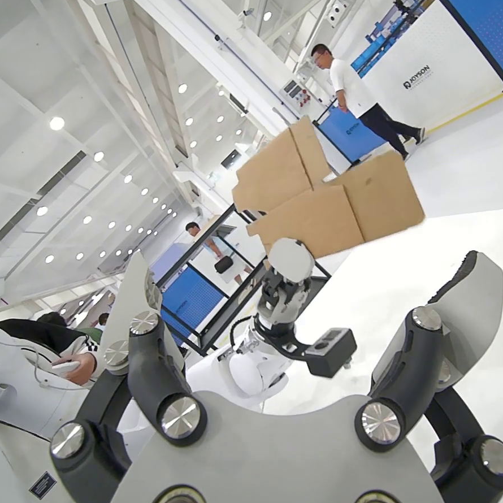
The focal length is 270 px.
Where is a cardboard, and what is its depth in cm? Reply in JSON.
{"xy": [291, 165], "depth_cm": 31.6}
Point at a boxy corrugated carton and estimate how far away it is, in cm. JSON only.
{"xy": [371, 202], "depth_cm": 27.0}
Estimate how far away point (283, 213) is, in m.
0.341
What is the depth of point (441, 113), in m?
3.100
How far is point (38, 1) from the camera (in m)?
2.281
